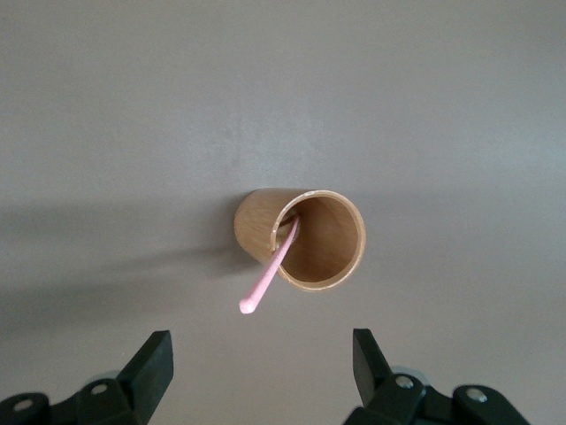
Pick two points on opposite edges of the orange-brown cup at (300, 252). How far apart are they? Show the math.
Real size ≈ 7.6 cm
Edge pixels: (300, 189), (300, 288)
Apparent size = 288 - 189 = 99 px
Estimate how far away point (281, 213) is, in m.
0.254
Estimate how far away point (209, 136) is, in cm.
34.2
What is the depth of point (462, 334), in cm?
49.7
